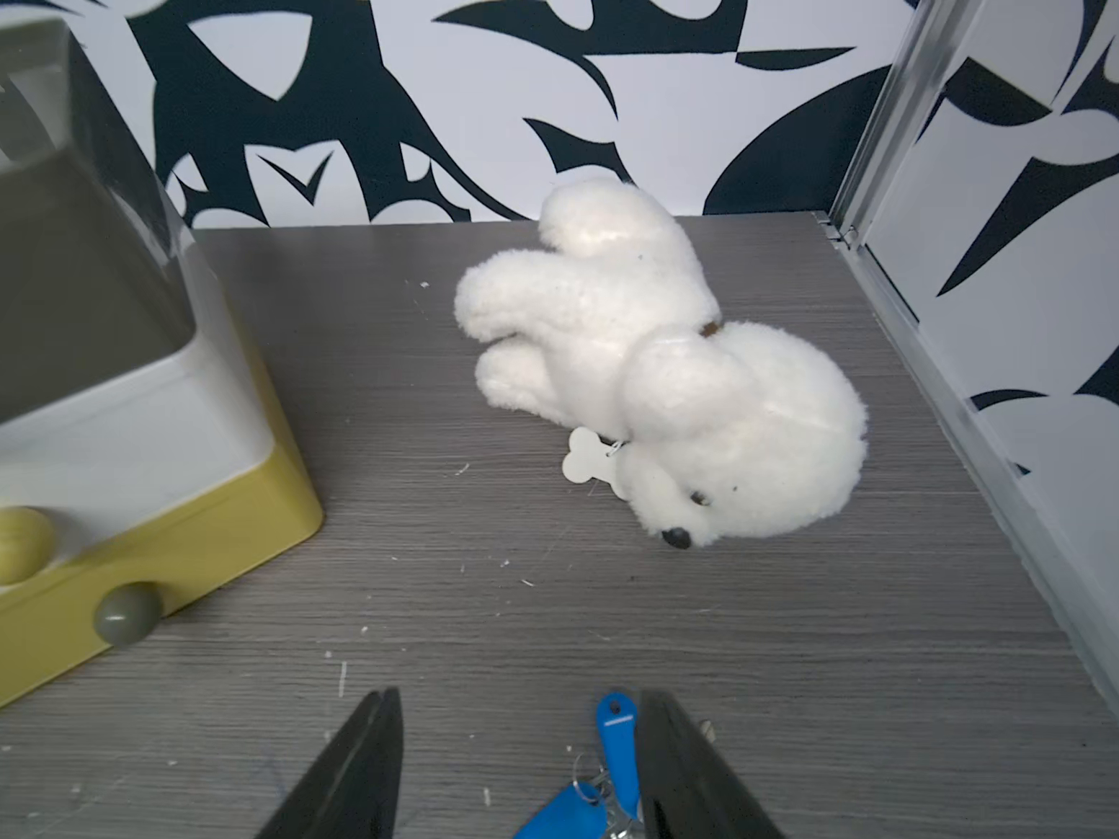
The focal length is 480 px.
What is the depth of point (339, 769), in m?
0.073
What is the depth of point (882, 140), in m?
0.453
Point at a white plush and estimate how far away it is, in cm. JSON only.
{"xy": [736, 412], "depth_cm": 21.2}
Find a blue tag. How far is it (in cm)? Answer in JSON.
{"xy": [617, 713], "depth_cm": 23.5}
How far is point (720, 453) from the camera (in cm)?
22.4
